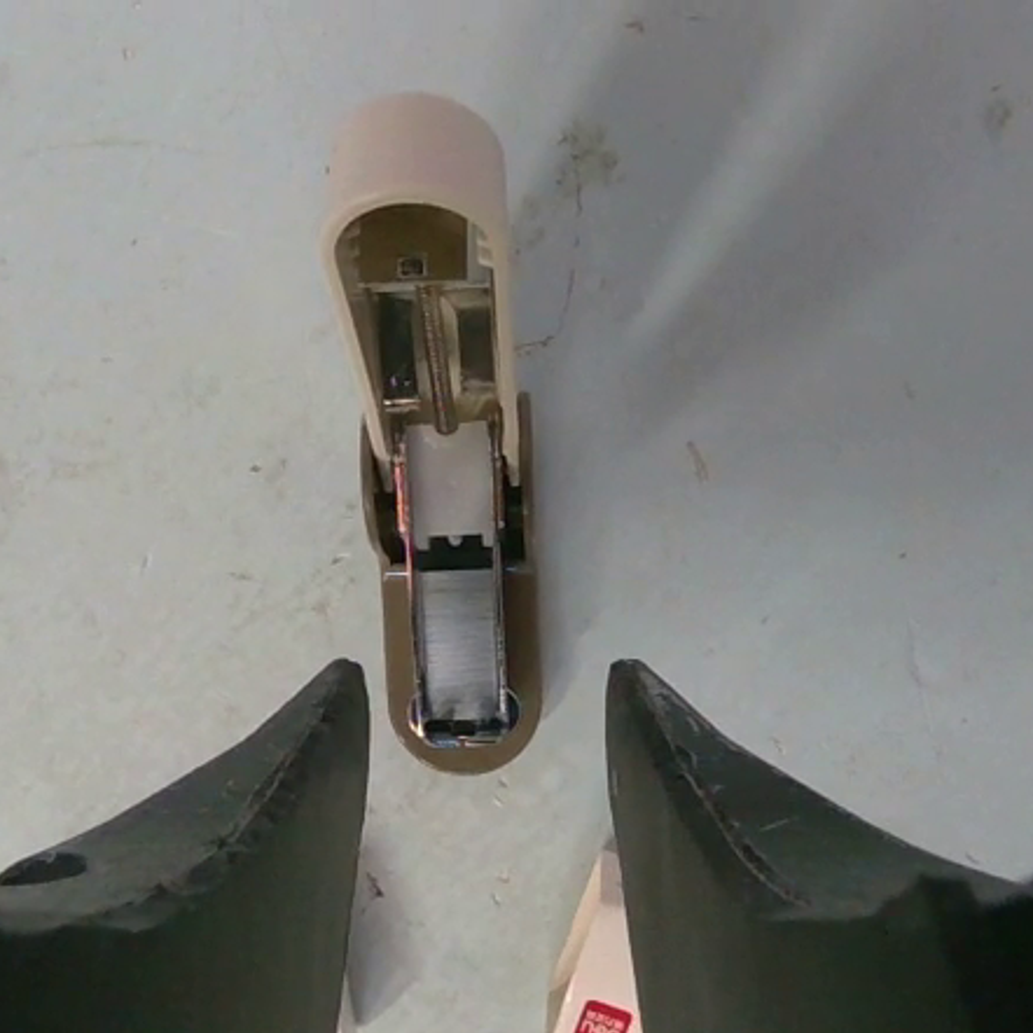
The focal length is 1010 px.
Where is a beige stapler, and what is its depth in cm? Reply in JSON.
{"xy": [414, 234], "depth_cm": 11.6}
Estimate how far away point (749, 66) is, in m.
0.172
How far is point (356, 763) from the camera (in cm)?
11.3
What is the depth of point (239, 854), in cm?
8.0
